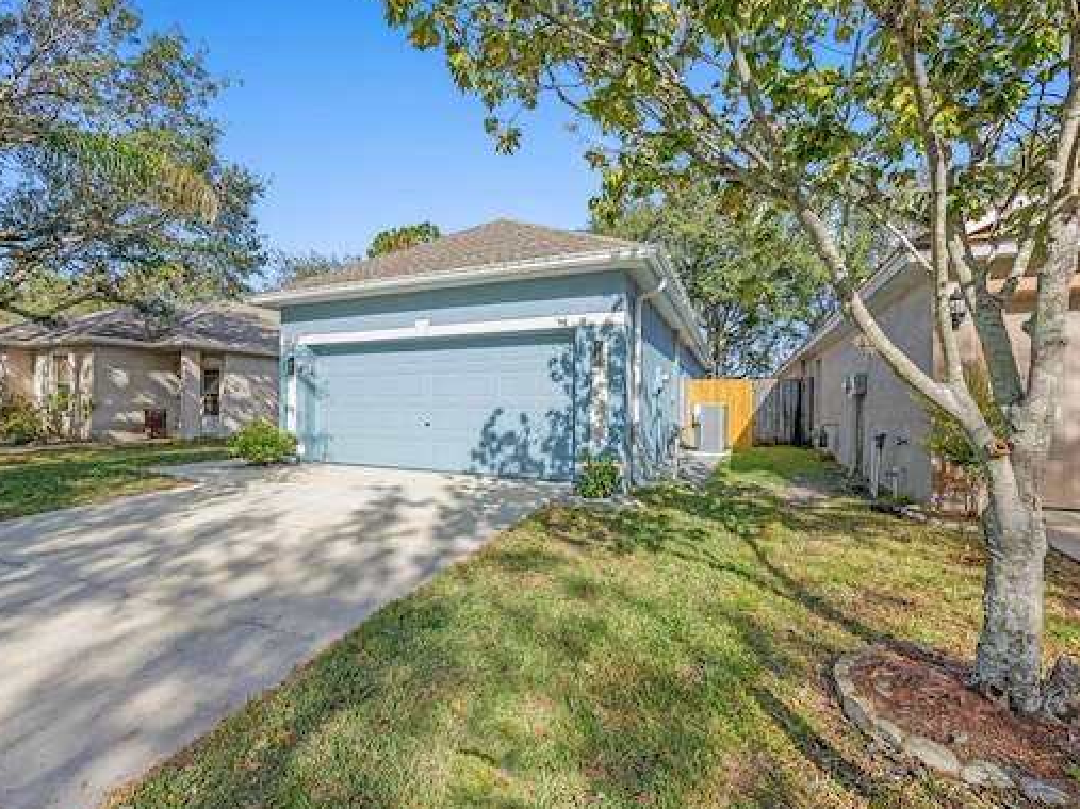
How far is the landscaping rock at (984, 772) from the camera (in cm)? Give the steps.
Edge pixels: (959, 772), (1014, 782)
True span ≈ 21.2 cm
Span in pixels = √((1014 − 959)² + (782 − 772)²) = 56 px
Focal length ≈ 560 px
Depth = focal length × true span / span in pixels = 560 × 21.2 / 56 = 212.0 cm
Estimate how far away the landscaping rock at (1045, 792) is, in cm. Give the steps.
Edge pixels: (1019, 784), (1071, 801)
True span ≈ 19.8 cm
Span in pixels = √((1071 − 1019)² + (801 − 784)²) = 55 px
Depth = focal length × true span / span in pixels = 560 × 19.8 / 55 = 201.6 cm
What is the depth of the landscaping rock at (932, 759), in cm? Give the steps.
Edge pixels: (903, 745), (960, 766)
True span ≈ 24.2 cm
Span in pixels = √((960 − 903)² + (766 − 745)²) = 61 px
Depth = focal length × true span / span in pixels = 560 × 24.2 / 61 = 222.2 cm
